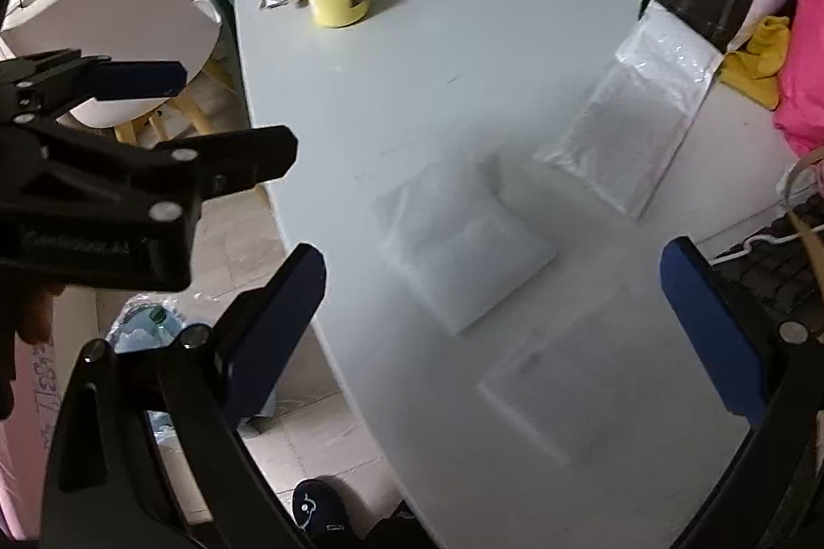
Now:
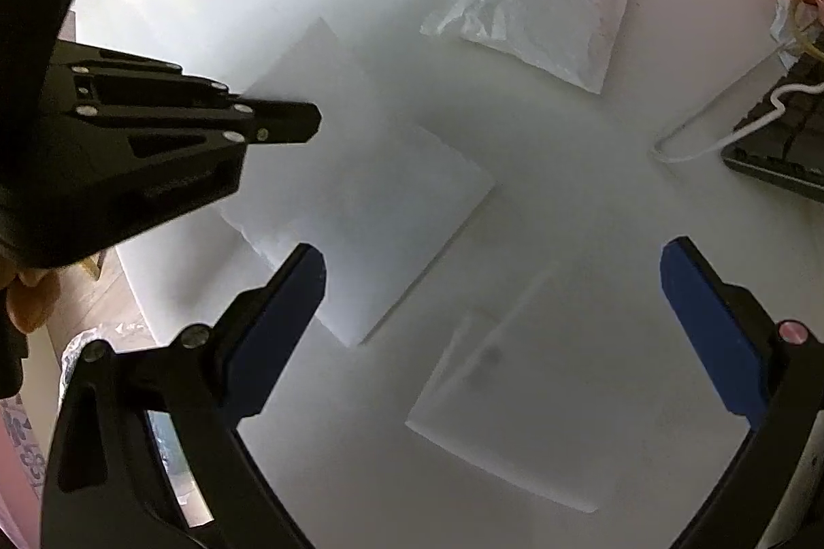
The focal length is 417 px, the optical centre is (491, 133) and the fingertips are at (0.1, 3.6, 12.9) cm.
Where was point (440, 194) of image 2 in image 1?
[521, 255]
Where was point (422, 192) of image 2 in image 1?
[512, 253]
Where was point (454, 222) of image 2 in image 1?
[528, 275]
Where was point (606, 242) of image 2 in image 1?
[619, 307]
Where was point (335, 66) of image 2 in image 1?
[471, 165]
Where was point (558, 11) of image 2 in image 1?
[621, 162]
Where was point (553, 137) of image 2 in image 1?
[601, 241]
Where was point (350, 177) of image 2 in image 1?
[469, 232]
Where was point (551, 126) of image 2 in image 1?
[601, 234]
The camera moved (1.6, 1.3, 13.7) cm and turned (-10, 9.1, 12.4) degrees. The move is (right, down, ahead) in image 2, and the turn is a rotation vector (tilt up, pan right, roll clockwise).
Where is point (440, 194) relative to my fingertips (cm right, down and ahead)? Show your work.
In image 1: (521, 255)
Lens distortion: too large to triangulate
Depth by eye ≈ 19.7 cm
Right of the camera = (x − centre x) × depth ÷ focal length = (440 − 491) × 19.7 ÷ 417 = -2.4 cm
Down from the camera = (y − centre y) × depth ÷ focal length = (194 − 133) × 19.7 ÷ 417 = 2.9 cm
From the fingertips = (right, down, depth) − fingertips = (-2.4, 2.9, 19.7) − (0.1, 3.6, 12.9) = (-2.5, -0.7, 6.8) cm
Between the fingers? no
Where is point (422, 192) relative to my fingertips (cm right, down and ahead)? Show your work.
In image 1: (512, 253)
Lens distortion: too large to triangulate
Depth by eye ≈ 19.7 cm
Right of the camera = (x − centre x) × depth ÷ focal length = (422 − 491) × 19.7 ÷ 417 = -3.3 cm
Down from the camera = (y − centre y) × depth ÷ focal length = (192 − 133) × 19.7 ÷ 417 = 2.8 cm
From the fingertips = (right, down, depth) − fingertips = (-3.3, 2.8, 19.7) − (0.1, 3.6, 12.9) = (-3.4, -0.8, 6.8) cm
Between the fingers? no
